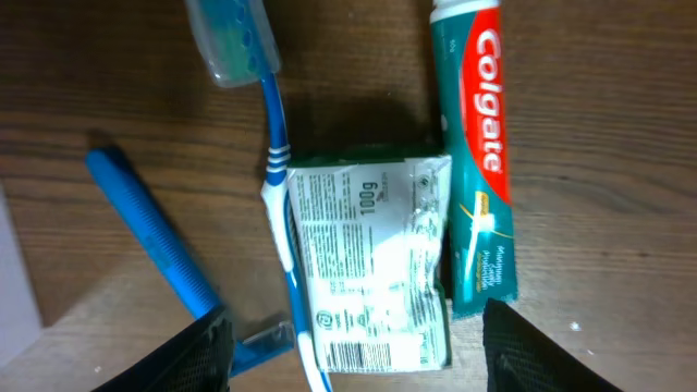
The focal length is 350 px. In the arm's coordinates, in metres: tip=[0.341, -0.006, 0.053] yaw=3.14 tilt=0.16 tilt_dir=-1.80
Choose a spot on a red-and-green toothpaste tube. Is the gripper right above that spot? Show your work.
Red-and-green toothpaste tube: pixel (465, 26)
Where the gripper would land: (342, 272)
Error right in the image ≈ 0.039 m
Error up in the image ≈ 0.080 m
Image right, in the arm's axes = (cos(yaw), sin(yaw)) = (cos(3.14), sin(3.14)) = (-1.000, 0.002)
Image up, in the arm's axes = (-sin(yaw), cos(yaw)) = (-0.002, -1.000)
Move = error right × image right + error up × image up = 0.039 × (-1.000, 0.002) + 0.080 × (-0.002, -1.000) = (-0.039, -0.080) m
Goal = tip + move = (0.341, -0.006) + (-0.039, -0.080) = (0.302, -0.086) m
Length of the move = √((-0.039)² + (-0.080)²) = 0.089 m
Lined up (within 0.02 m)? 0.089 ≥ 0.02, so no
